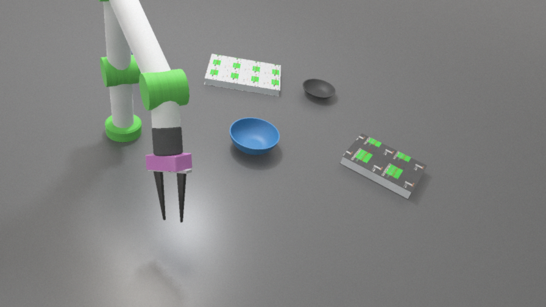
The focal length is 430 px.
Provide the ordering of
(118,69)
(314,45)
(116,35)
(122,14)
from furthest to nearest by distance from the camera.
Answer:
1. (314,45)
2. (118,69)
3. (116,35)
4. (122,14)

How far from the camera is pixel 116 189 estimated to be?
0.977 meters

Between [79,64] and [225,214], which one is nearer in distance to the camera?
[225,214]

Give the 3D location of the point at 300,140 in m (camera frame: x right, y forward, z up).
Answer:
(0.080, 1.233, 0.038)

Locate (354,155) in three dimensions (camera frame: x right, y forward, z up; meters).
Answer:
(0.226, 1.176, -0.006)

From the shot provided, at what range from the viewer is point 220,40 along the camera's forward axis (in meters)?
1.614

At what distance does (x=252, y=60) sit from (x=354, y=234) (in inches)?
29.97

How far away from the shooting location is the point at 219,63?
1.439 meters

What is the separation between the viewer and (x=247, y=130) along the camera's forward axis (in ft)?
3.933

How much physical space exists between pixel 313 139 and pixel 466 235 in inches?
18.77

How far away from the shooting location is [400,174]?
114.8 centimetres

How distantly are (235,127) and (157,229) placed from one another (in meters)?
0.380

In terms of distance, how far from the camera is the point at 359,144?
122.1cm

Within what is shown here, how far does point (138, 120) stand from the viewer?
44.07 inches

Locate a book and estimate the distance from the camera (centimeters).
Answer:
(383, 165), 116.5 centimeters

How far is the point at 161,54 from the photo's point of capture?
31.58 inches

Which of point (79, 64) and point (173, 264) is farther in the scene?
point (79, 64)

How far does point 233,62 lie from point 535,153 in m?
1.043

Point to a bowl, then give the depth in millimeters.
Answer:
(254,135), 1201 millimeters
